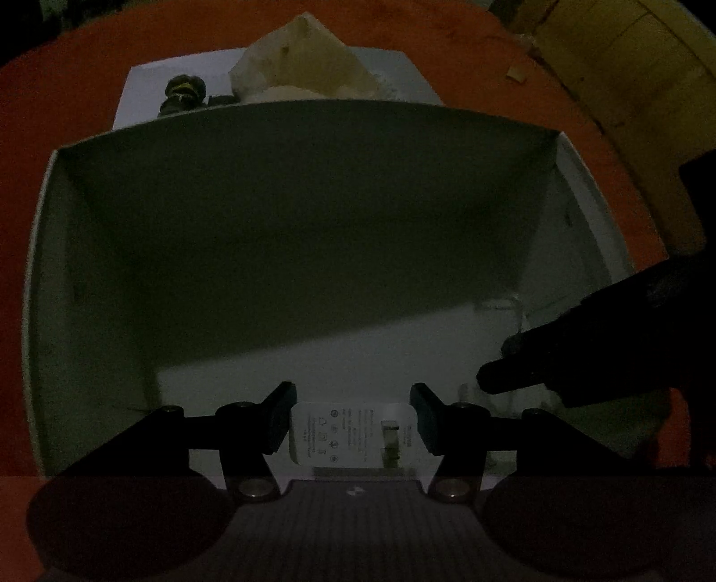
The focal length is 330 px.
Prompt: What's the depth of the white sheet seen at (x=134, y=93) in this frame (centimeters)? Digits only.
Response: 23.2

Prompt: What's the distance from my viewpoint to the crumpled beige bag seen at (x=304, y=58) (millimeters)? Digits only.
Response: 207

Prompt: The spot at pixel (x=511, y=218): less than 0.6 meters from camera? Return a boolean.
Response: True

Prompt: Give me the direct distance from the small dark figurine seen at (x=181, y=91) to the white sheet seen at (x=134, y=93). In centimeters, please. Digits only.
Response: 8.4

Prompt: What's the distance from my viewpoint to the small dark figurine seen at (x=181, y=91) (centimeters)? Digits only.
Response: 21.4

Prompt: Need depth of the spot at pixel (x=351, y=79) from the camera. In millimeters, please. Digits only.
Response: 205

